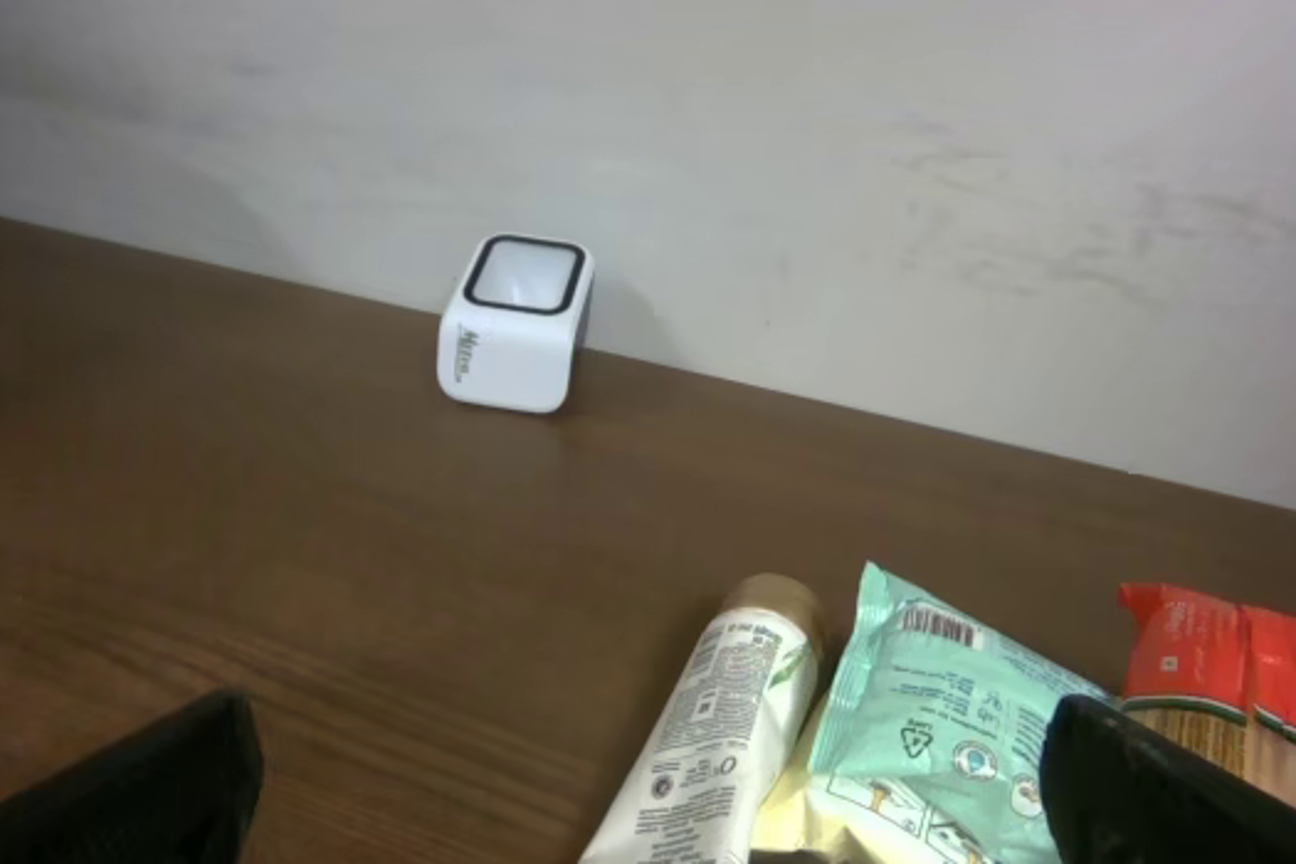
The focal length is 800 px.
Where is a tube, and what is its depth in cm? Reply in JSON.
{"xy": [667, 843], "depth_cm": 24.0}
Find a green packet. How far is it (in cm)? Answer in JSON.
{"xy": [946, 694], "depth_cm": 25.2}
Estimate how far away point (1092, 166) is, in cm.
51.0
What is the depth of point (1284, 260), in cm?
50.3
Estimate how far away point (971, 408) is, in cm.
60.3
